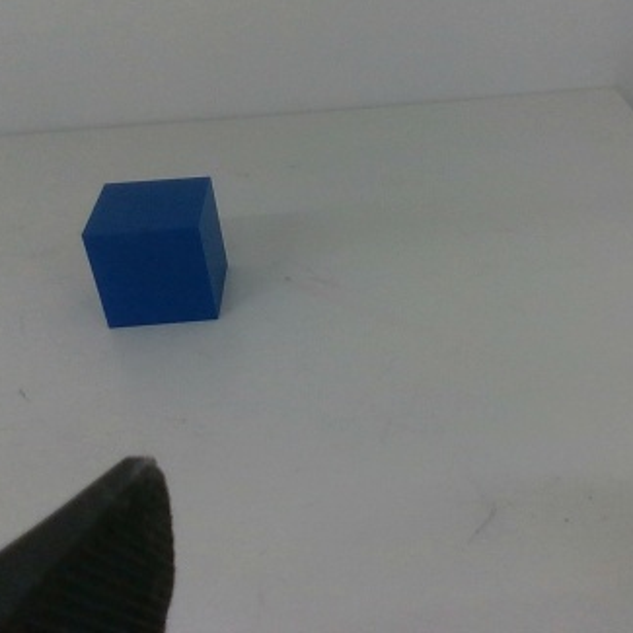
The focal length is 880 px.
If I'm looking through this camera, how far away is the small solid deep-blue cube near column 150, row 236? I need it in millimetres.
Depth: 386 mm.
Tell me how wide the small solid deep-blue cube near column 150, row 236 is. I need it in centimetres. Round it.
Looks like 6 cm.
